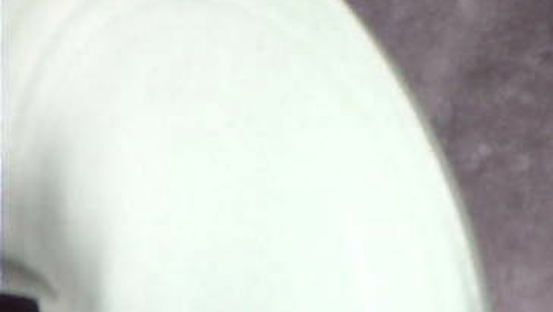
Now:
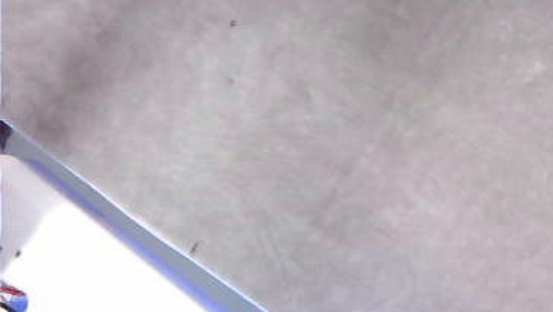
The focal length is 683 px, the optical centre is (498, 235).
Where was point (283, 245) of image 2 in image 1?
out of view
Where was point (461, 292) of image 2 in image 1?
out of view
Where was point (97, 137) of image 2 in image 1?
hidden
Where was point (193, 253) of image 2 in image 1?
out of view
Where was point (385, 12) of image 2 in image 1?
hidden
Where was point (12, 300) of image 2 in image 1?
out of view
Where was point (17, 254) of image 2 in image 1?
out of view
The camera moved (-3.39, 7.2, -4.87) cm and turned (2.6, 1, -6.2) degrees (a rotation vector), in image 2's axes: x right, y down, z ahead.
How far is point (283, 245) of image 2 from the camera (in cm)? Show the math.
Match in image 1: out of view, so can't triangulate
Depth by eye: about 44.8 cm
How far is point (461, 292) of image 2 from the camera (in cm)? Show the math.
Match in image 1: out of view, so can't triangulate
Depth by eye: about 41.0 cm
